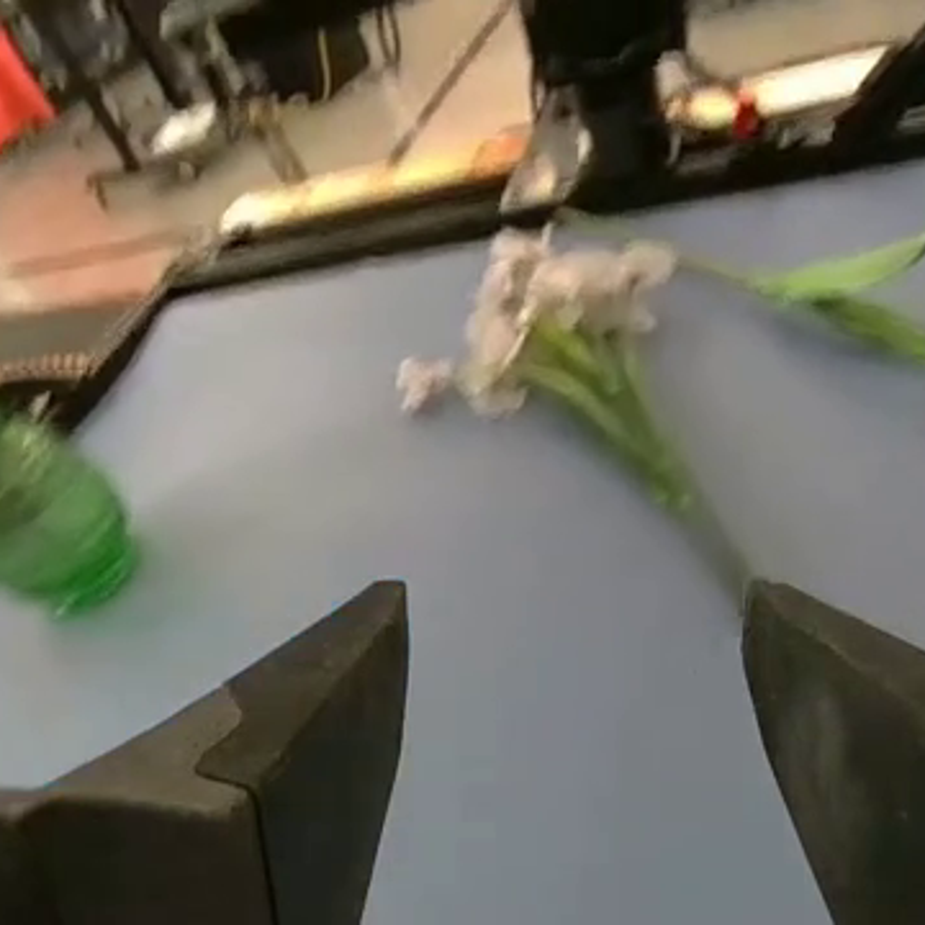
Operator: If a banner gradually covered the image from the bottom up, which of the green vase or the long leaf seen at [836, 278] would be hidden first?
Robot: the green vase
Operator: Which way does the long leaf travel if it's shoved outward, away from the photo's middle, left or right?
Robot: right
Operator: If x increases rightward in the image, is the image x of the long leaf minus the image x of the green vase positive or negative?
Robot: positive
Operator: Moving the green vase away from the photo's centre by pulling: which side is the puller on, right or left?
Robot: left
